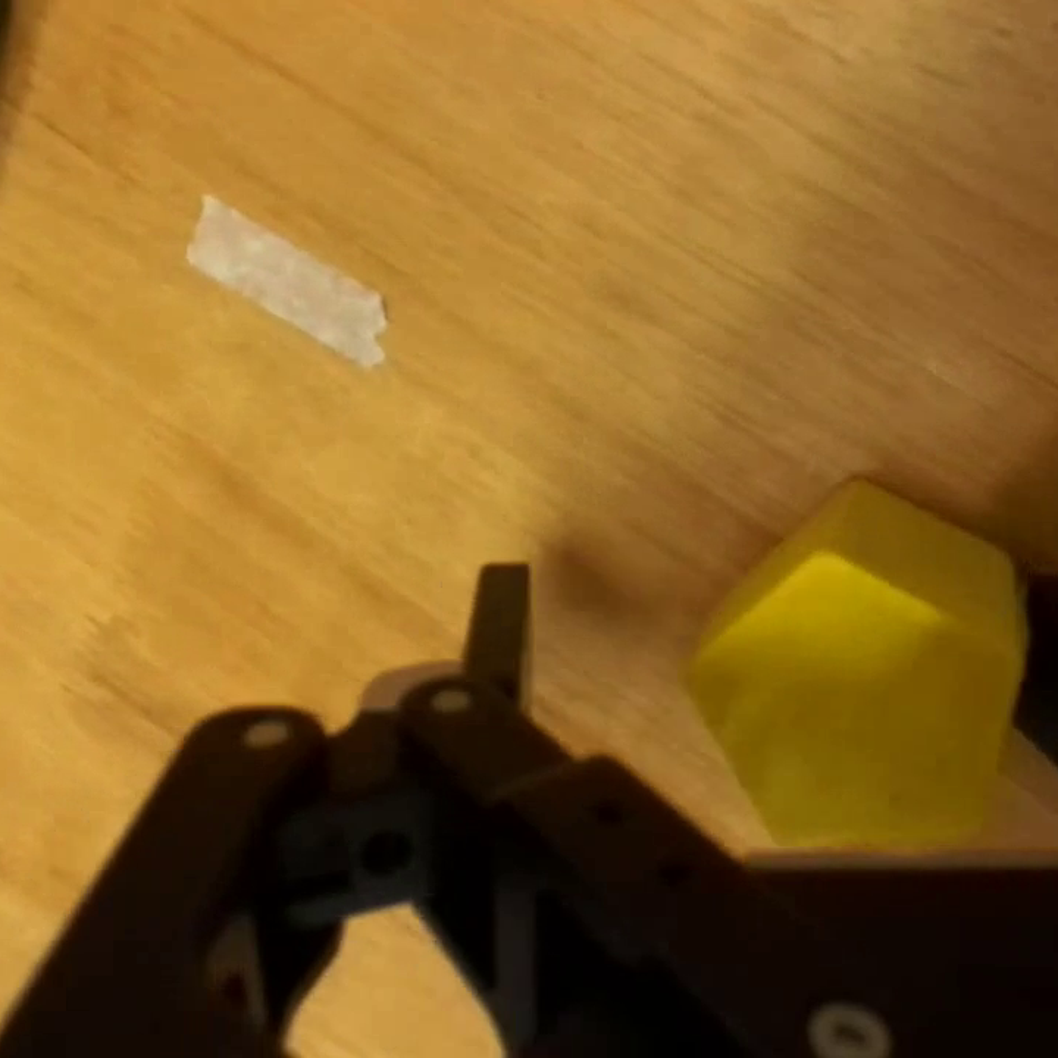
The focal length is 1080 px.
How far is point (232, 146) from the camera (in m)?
0.197
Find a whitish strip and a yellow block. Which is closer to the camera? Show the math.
Whitish strip: at (288, 279), depth ≈ 20.0 cm
Yellow block: at (870, 689), depth ≈ 14.0 cm
Compare the depths: 14.0 < 20.0
Closer: yellow block
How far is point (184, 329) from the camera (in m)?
0.211
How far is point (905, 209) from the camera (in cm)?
16.0
